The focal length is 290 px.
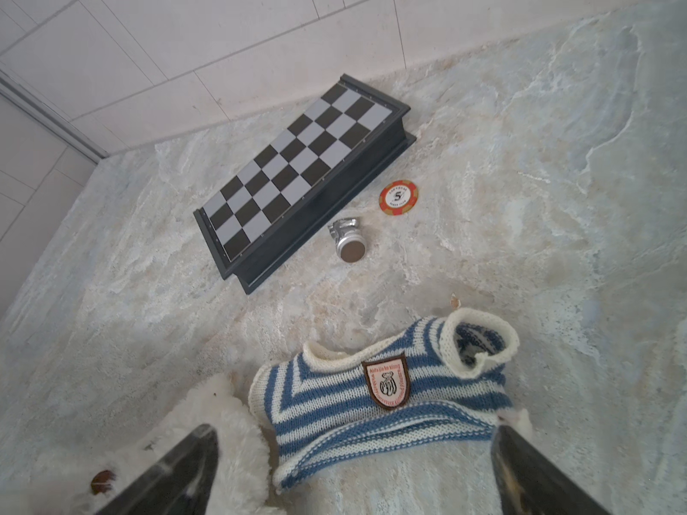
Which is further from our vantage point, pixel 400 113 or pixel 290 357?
pixel 400 113

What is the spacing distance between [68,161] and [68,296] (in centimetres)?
38.3

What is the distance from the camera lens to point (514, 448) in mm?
77

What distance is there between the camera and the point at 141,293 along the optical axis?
15.76 inches

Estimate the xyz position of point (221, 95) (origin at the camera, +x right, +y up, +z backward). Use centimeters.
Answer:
(-21.3, 26.4, -52.9)

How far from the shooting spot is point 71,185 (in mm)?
685

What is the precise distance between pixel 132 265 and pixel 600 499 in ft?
1.836

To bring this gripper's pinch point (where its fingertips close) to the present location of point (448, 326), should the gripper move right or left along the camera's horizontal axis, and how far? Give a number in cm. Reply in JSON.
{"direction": "right", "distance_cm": 6.6}

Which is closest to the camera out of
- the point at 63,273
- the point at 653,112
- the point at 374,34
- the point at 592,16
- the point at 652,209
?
the point at 652,209

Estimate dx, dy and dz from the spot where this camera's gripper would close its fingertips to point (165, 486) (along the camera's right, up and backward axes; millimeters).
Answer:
(-43, 5, 24)

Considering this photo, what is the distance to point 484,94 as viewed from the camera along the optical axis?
1.065 ft

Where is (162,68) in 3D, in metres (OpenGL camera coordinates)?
(-0.299, 0.292, -0.507)

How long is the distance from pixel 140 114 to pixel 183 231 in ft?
1.102

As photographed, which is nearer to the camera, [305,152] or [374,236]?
[374,236]

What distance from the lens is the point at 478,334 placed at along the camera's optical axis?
0.666ft

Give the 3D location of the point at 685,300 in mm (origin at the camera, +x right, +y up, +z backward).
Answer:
(217, -25, -179)

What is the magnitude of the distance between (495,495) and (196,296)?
0.343 m

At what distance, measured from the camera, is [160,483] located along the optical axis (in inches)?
2.61

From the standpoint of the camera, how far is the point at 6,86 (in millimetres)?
589

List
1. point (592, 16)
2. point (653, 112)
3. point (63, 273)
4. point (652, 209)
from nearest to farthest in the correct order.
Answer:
point (652, 209) < point (653, 112) < point (592, 16) < point (63, 273)

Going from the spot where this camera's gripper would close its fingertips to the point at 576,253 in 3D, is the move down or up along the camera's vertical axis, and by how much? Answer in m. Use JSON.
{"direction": "up", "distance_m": 0.059}

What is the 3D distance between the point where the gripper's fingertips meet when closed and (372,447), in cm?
13.1

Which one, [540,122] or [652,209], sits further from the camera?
[540,122]

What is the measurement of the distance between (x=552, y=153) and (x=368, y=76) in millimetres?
287

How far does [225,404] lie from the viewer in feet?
0.780

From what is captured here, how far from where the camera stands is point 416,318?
0.239 m

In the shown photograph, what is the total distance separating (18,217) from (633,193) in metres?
0.965
